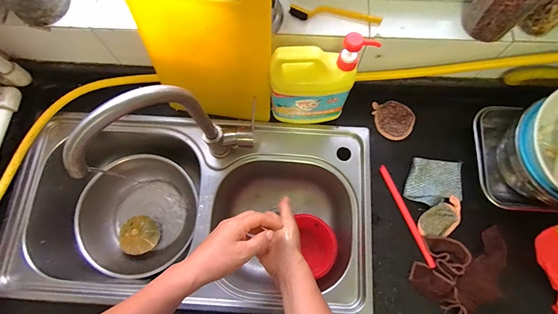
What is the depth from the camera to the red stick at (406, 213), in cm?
63.4
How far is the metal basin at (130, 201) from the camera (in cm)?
77.1
